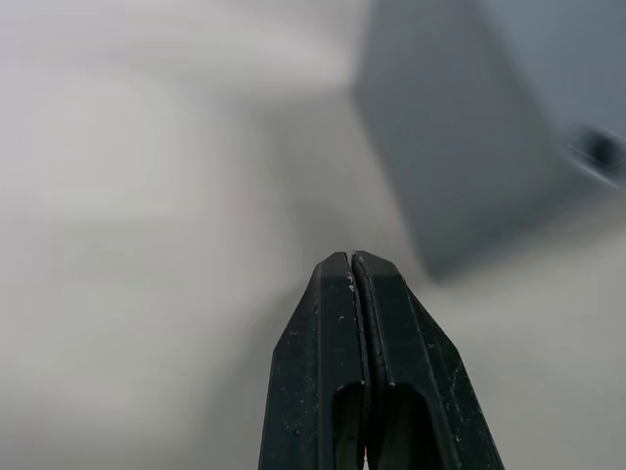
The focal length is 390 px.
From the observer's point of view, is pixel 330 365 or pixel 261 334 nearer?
pixel 330 365

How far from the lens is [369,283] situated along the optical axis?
7.4cm

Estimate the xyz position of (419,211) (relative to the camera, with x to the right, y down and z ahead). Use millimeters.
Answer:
(27, -6, 101)

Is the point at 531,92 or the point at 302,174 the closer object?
the point at 531,92

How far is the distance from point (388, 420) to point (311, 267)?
0.148 feet

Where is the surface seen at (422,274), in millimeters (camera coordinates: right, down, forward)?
(29, 11, 106)

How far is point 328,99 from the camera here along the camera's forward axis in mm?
121

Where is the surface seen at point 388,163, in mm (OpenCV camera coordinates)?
(21, -20, 111)

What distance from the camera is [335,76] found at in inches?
4.89

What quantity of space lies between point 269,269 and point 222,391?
1.17 inches

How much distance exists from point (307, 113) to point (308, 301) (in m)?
0.07

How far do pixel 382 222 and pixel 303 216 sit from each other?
0.071ft

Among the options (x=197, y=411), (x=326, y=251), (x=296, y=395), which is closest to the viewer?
(x=296, y=395)

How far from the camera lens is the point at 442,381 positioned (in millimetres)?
58

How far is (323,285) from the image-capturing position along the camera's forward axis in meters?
0.07

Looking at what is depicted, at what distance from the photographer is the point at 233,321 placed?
8.8cm

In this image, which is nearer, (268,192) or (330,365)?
(330,365)

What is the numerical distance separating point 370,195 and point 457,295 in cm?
3.6

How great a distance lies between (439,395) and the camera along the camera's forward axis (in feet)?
0.18

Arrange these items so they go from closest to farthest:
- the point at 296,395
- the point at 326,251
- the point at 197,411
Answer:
the point at 296,395 → the point at 197,411 → the point at 326,251

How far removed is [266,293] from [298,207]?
2.6cm

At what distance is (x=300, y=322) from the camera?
0.223 feet

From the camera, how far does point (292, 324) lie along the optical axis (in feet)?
0.22
